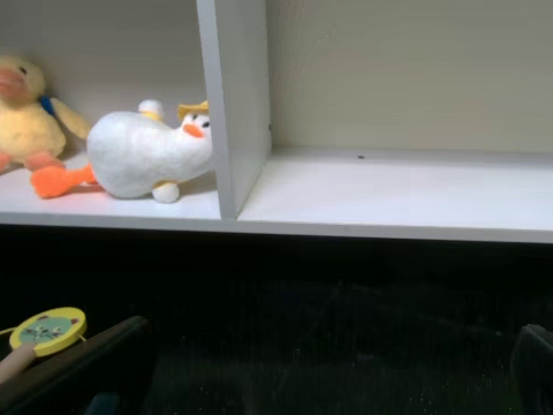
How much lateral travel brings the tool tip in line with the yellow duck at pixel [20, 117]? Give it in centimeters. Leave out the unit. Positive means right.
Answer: -31.9
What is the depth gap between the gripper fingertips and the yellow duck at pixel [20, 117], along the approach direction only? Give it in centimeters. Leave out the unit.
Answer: 29.4
